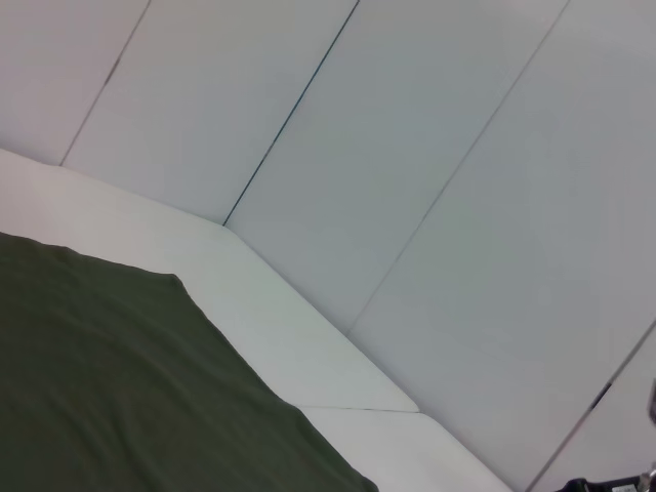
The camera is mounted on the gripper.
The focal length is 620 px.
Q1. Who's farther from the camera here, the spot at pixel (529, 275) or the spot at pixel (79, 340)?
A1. The spot at pixel (529, 275)

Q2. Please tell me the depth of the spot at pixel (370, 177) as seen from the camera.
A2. 109.1 centimetres

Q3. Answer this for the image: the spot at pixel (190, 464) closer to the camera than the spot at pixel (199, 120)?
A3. Yes

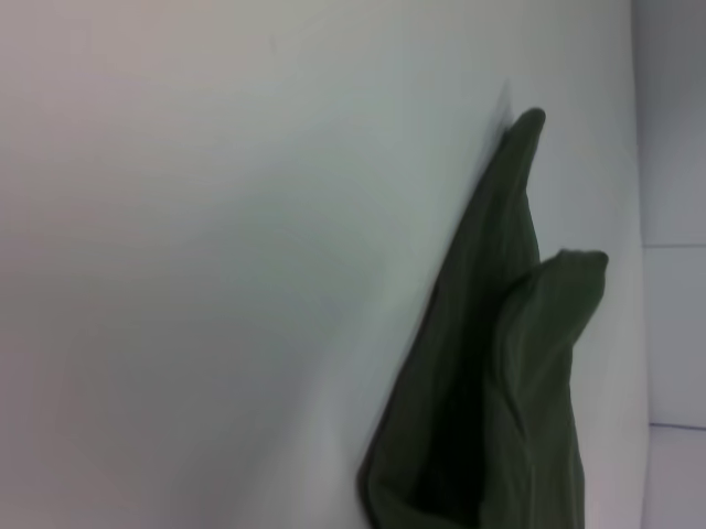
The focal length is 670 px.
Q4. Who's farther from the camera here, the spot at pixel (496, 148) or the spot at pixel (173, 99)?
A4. The spot at pixel (496, 148)

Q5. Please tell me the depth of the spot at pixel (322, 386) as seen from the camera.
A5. 15.1 centimetres

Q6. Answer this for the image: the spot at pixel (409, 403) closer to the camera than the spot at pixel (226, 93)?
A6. No

